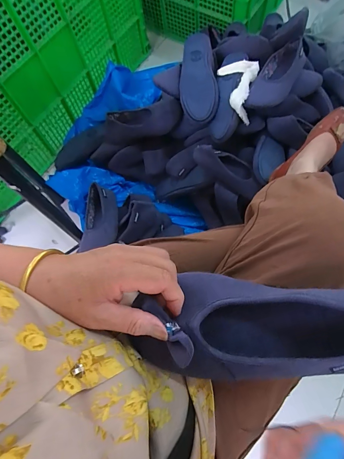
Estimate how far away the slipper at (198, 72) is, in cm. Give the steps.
Edge pixels: (199, 32), (199, 123)
Physical span parallel to the image plane ≈ 24.9 cm
Span in the image = 123 − 32 = 91 px
Focal length ≈ 270 px
Distance = focal length × physical span ÷ span in the image = 270 × 24.9 ÷ 91 = 73.9 cm
